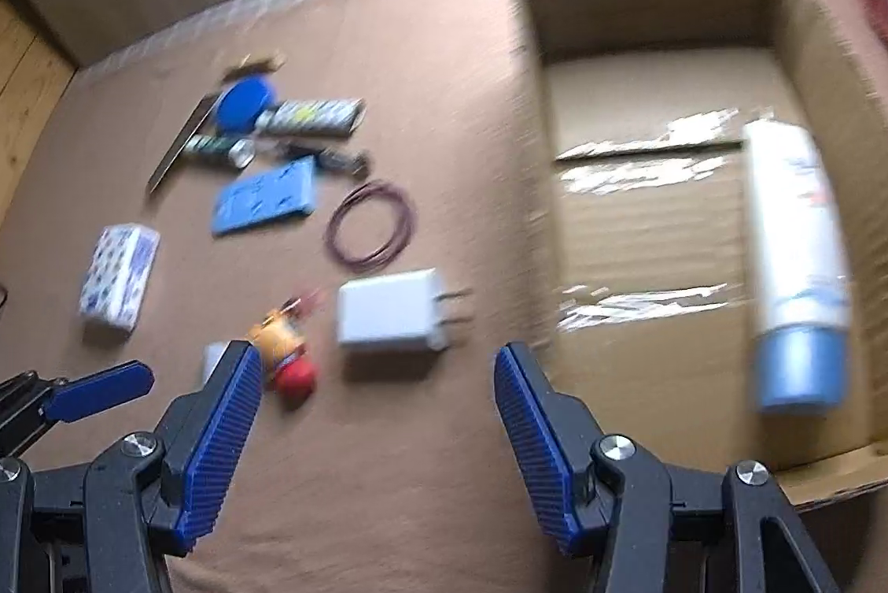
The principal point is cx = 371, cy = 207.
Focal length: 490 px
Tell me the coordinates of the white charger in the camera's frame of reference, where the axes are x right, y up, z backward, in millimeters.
(8, -46, -225)

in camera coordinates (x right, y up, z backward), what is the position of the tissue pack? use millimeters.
(-186, -40, -317)

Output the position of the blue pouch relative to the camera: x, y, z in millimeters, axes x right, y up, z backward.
(-75, 19, -319)

